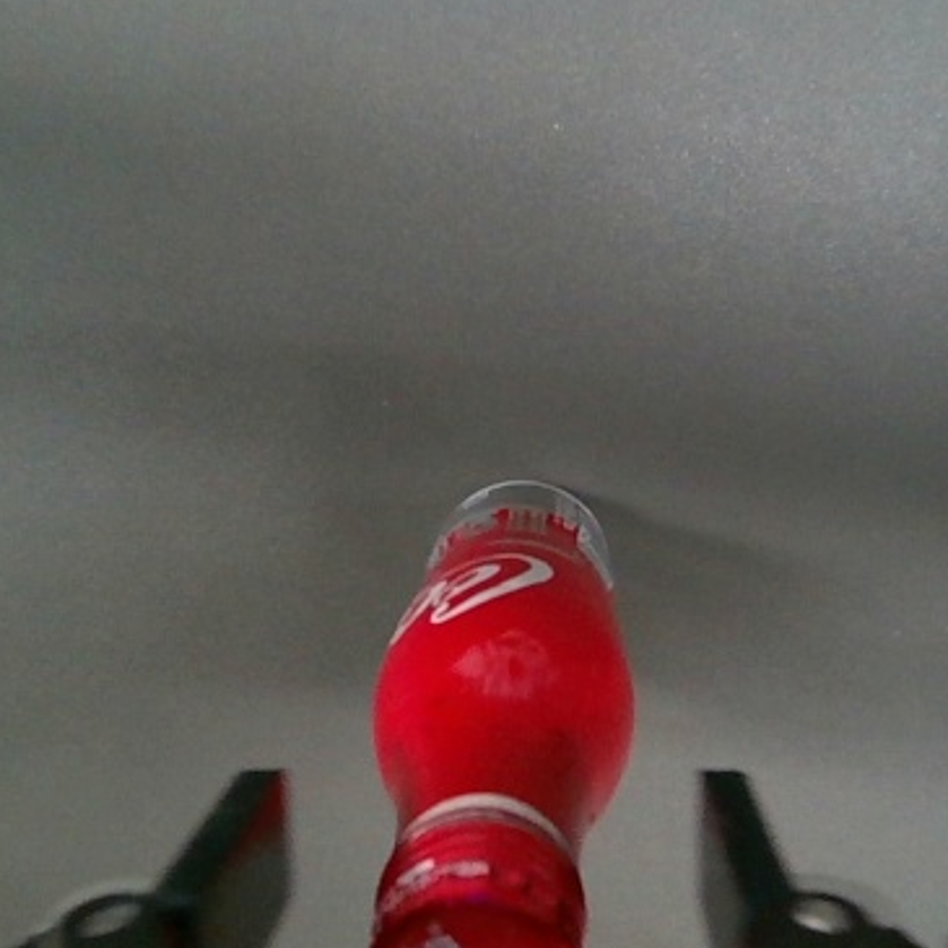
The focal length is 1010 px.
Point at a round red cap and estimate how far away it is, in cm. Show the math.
Location: (481, 920)
Edges: (375, 941), (580, 941)
Size in the image = 580 − 375 = 205 px
Physical size ≈ 2.5 cm
Depth = focal length × physical size ÷ size in the image = 1010 × 2.5 ÷ 205 = 12.3 cm
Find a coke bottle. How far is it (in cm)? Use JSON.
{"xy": [505, 702], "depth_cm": 16.4}
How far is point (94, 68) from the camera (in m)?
0.281
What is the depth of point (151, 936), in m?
0.104
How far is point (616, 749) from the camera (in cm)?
18.3
